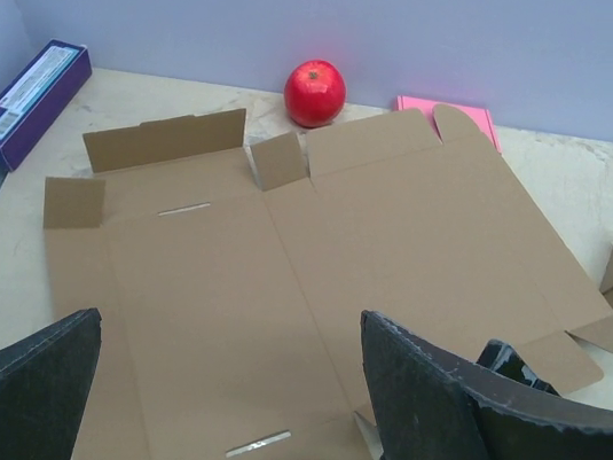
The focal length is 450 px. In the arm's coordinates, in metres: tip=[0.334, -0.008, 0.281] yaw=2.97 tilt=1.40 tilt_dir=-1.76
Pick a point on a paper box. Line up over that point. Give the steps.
Paper box: pixel (232, 287)
Where the gripper would land: (215, 447)
Error right in the picture: about 0.011 m
Error up in the picture: about 0.150 m
Picture right, in the arm's axes = (cos(yaw), sin(yaw)) = (cos(2.97), sin(2.97)) = (-0.985, 0.171)
Picture up, in the arm's axes = (-sin(yaw), cos(yaw)) = (-0.171, -0.985)
Move = error right * picture right + error up * picture up = 0.011 * (-0.985, 0.171) + 0.150 * (-0.171, -0.985) = (-0.036, -0.146) m
Target = tip + move = (0.334, -0.008) + (-0.036, -0.146) = (0.298, -0.154) m
Distance to move = sqrt((-0.036)^2 + (-0.146)^2) = 0.150 m
Lined up already (within 0.02 m)? 0.150 >= 0.02, so no
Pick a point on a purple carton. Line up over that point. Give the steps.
Purple carton: pixel (0, 138)
Where the gripper would land: (215, 447)
Error right in the picture: about -0.242 m
Error up in the picture: about 0.293 m
Picture right, in the arm's axes = (cos(yaw), sin(yaw)) = (cos(2.97), sin(2.97)) = (-0.985, 0.171)
Picture up, in the arm's axes = (-sin(yaw), cos(yaw)) = (-0.171, -0.985)
Move = error right * picture right + error up * picture up = -0.242 * (-0.985, 0.171) + 0.293 * (-0.171, -0.985) = (0.188, -0.330) m
Target = tip + move = (0.334, -0.008) + (0.188, -0.330) = (0.522, -0.338) m
Distance to move = sqrt(0.188^2 + (-0.330)^2) = 0.380 m
Lined up already (within 0.02 m)? 0.380 >= 0.02, so no
